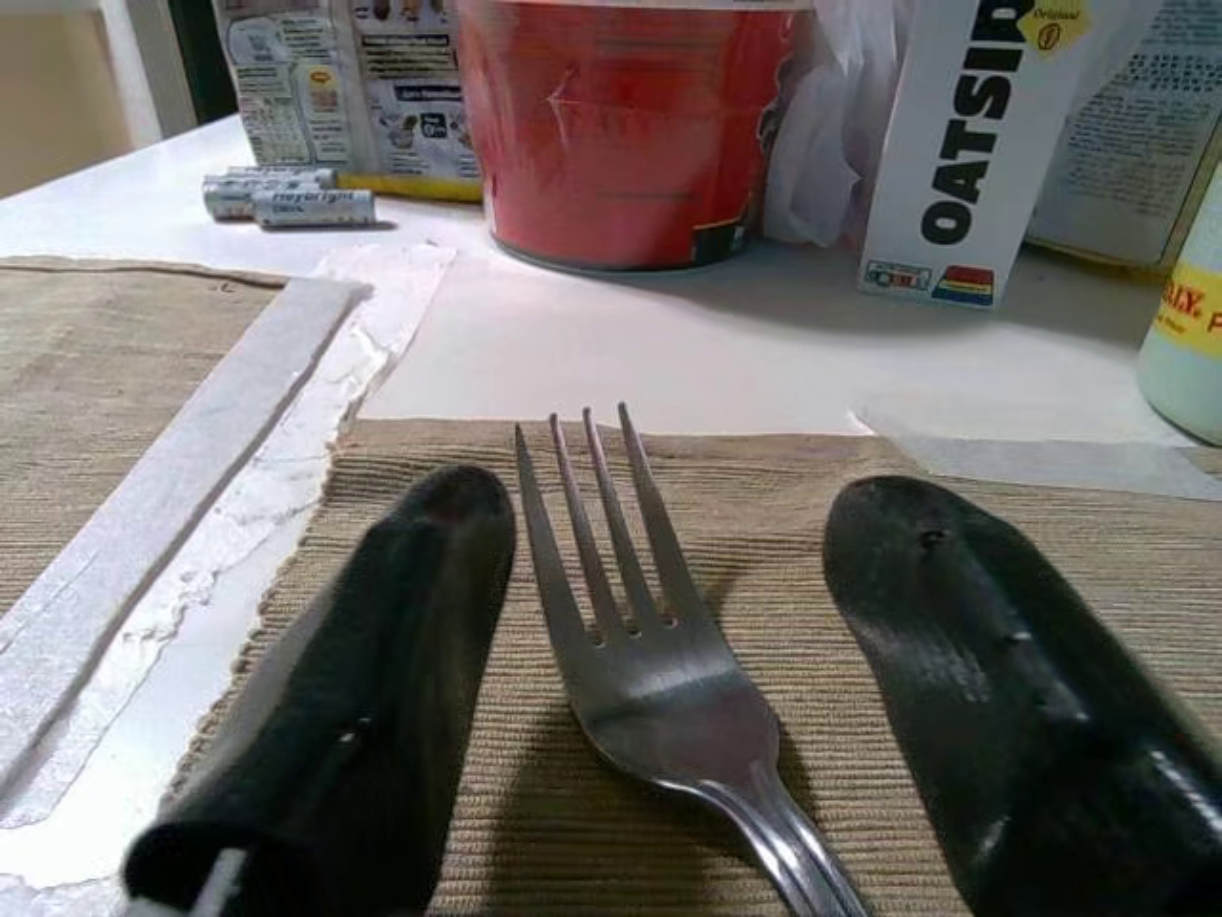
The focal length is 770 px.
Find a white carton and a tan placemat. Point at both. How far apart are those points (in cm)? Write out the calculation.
White carton: at (990, 75), depth ~ 21.4 cm
Tan placemat: at (558, 835), depth ~ 9.6 cm
Gap in the image plane ~ 19.1 cm
Depth gap = 21.4 - 9.6 = 11.8 cm
Total distance = sqrt(gap in the image plane**2 + depth gap**2) = sqrt(19.1**2 + 11.8**2) = 22.5 cm
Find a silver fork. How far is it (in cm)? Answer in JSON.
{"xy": [669, 707], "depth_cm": 11.1}
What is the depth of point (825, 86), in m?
0.243
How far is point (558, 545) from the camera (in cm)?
14.2
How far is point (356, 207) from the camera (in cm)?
31.4
